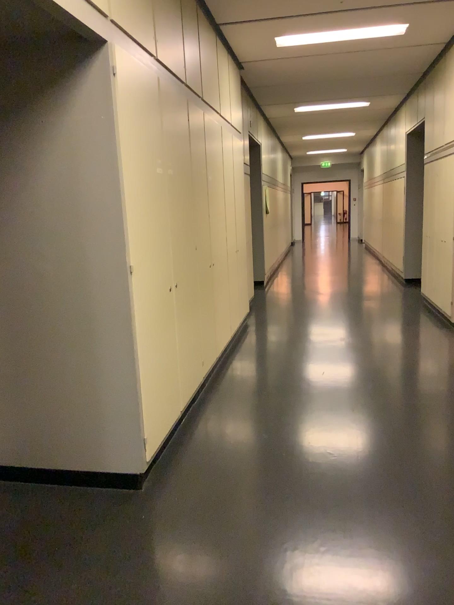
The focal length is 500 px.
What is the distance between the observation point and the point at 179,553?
209 centimetres

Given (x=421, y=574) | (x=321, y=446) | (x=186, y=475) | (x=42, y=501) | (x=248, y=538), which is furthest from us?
(x=321, y=446)

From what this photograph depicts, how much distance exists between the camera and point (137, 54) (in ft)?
7.99

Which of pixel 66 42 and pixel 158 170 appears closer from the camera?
pixel 66 42

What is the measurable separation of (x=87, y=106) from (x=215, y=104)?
8.04 feet

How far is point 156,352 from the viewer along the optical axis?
275cm

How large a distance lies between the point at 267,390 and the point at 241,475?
1237mm

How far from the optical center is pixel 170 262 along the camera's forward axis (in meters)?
3.02

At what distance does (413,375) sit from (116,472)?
2.49 m

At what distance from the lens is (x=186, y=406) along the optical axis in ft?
11.6

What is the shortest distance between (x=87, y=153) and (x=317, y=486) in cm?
195

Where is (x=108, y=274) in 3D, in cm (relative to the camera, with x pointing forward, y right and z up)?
(239, -56, 10)

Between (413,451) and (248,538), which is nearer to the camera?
(248,538)

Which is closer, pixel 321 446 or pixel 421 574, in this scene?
pixel 421 574

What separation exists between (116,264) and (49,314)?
433 millimetres

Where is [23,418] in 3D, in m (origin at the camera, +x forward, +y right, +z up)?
(2.62, -1.05, -0.64)

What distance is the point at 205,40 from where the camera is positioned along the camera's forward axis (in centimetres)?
412

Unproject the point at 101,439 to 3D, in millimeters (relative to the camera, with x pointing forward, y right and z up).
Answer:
(2551, -629, -728)

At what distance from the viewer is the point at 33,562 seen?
2066 mm

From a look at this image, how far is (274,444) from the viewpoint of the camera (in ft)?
9.84

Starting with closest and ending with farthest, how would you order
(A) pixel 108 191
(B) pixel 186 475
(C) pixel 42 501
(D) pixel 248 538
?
(D) pixel 248 538 < (A) pixel 108 191 < (C) pixel 42 501 < (B) pixel 186 475

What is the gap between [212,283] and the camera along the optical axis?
14.0 ft

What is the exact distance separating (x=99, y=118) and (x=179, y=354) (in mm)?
1526
